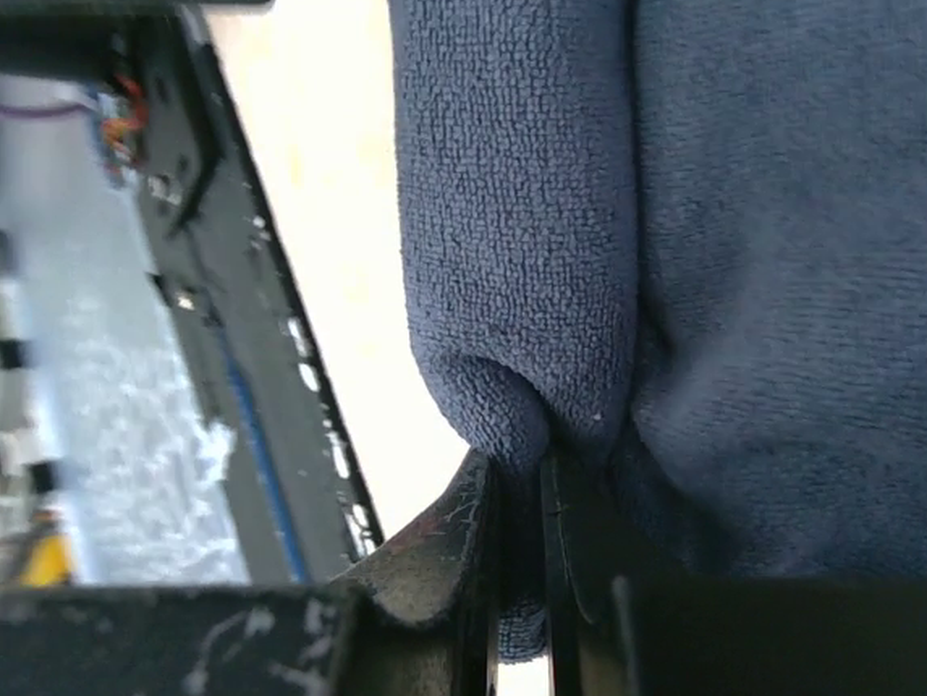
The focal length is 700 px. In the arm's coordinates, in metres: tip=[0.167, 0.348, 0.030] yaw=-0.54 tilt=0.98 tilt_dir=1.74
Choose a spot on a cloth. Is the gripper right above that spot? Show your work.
Cloth: pixel (819, 201)
Going straight down, the gripper lands at: (561, 443)
Gap right in the image ≈ 0.054 m
Gap up in the image ≈ 0.052 m
Image right, in the arm's axes = (cos(yaw), sin(yaw)) = (cos(-0.54), sin(-0.54)) = (0.858, -0.514)
Image up, in the arm's axes = (-sin(yaw), cos(yaw)) = (0.514, 0.858)
Move = gap right × image right + gap up × image up = 0.054 × (0.858, -0.514) + 0.052 × (0.514, 0.858) = (0.073, 0.017) m
Goal = tip + move = (0.167, 0.348) + (0.073, 0.017) = (0.240, 0.365) m
Length of the move = √(0.073² + 0.017²) = 0.075 m
Lined up (within 0.02 m)? 0.075 ≥ 0.02, so no
